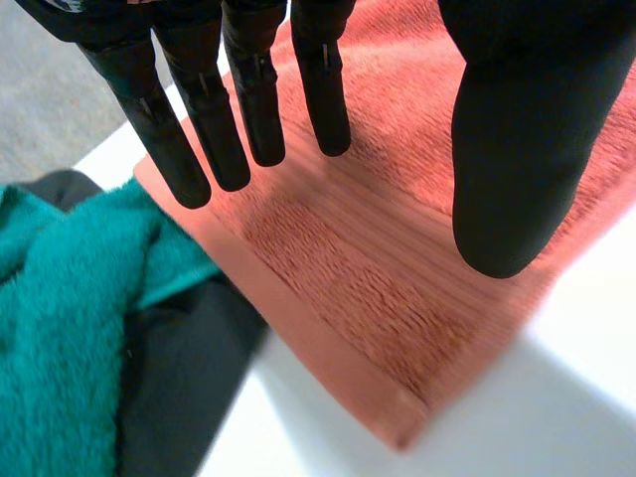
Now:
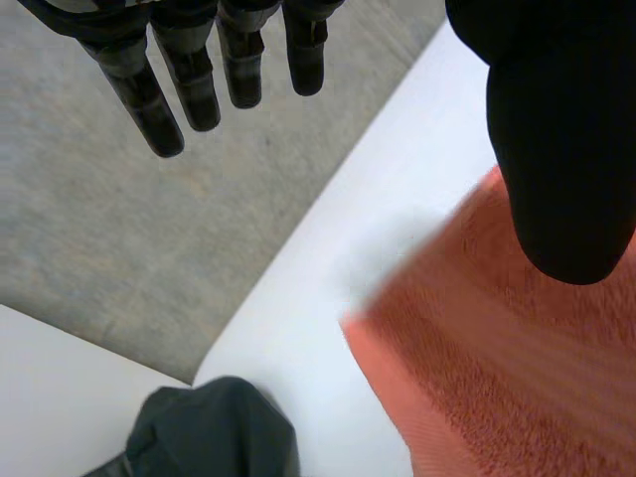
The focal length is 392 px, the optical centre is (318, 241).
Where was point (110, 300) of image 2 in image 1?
out of view
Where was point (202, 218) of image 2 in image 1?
[54, 64]
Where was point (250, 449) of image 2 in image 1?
[70, 190]
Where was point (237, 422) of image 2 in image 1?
[61, 183]
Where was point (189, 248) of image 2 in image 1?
[34, 90]
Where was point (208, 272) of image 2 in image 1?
[50, 119]
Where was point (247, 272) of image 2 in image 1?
[92, 132]
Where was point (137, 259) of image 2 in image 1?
out of view
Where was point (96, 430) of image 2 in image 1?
out of view
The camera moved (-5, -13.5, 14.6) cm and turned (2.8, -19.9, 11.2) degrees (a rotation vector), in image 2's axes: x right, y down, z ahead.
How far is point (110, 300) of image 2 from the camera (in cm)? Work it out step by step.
In image 1: out of view, so can't triangulate
Depth by eye ≈ 52.4 cm
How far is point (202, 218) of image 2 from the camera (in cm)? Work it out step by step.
In image 1: (54, 64)
Lens distortion: small
Without the rotation = (54, 64) rotated by (-2.8, 19.9, -11.2) degrees = (200, 145)
Shift in y = 145 - 218 = -73 px
Pixels from centre = 145 - 241 = -96 px
Depth = (focal length × move down - pixels from centre × move ahead) / shift = (392 × (-13.5) - (-96) × 14.6) / (-73) = (-5292 - (-1401.6)) / (-73) = -3890.4 / (-73) = 53.3 cm
